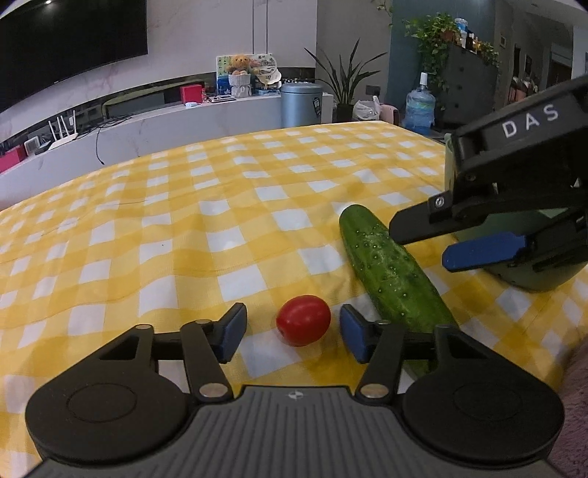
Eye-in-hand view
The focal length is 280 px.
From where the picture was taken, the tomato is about 145 millimetres away.
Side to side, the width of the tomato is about 31 millimetres.
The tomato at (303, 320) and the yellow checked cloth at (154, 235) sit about 163 millimetres from each other.
